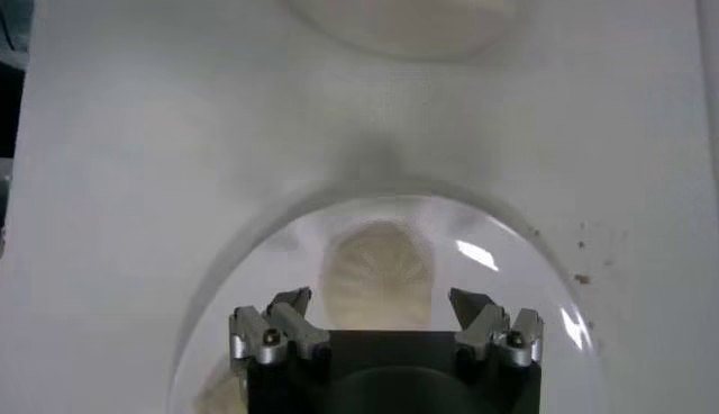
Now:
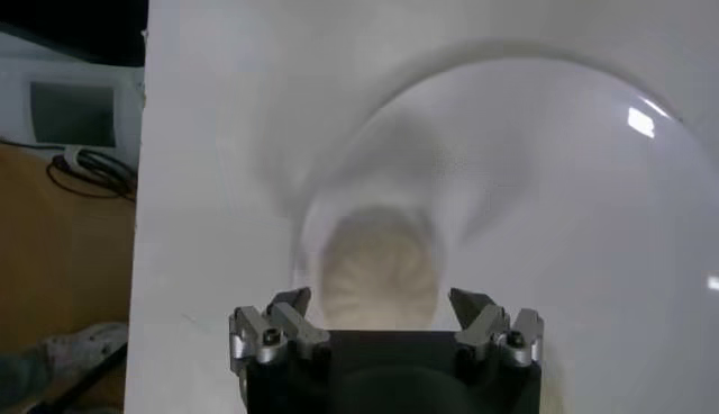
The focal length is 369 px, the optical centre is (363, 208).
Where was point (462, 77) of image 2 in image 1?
[334, 210]
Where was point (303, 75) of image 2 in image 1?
[181, 213]
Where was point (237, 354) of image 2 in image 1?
on the gripper
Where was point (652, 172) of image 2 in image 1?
[517, 284]
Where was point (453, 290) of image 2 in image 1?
on the gripper
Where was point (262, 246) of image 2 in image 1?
[137, 396]
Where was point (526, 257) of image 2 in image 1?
hidden
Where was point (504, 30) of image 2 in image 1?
[375, 161]
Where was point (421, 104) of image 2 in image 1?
[297, 237]
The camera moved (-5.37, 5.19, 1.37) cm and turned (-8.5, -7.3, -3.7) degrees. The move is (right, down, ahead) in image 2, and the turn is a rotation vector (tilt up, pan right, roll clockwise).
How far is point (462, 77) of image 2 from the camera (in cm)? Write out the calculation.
Match in image 1: (334, 210)
Lens distortion: small
Without the rotation = (334, 210) rotated by (8.5, 7.3, 3.7) degrees = (383, 155)
Parallax in x = 383 − 462 = -79 px
Pixels from centre = 383 − 363 = 20 px
Depth = (focal length × move right − pixels from centre × move ahead) ÷ parallax = (369 × (-5.37) − 20 × 1.37) ÷ (-79) = (-1981.53 − 27.4) ÷ (-79) = -2008.93 ÷ (-79) = 25.4 cm
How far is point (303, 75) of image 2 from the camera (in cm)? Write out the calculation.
Match in image 1: (181, 213)
Lens distortion: small
Without the rotation = (181, 213) rotated by (8.5, 7.3, 3.7) degrees = (236, 149)
Parallax in y = 149 − 75 = 74 px
Pixels from centre = 149 − 208 = -59 px
Depth = (focal length × move down − pixels from centre × move ahead) ÷ parallax = (369 × 5.19 − (-59) × 1.37) ÷ 74 = (1915.11 − (-80.83)) ÷ 74 = 1995.94 ÷ 74 = 27.0 cm
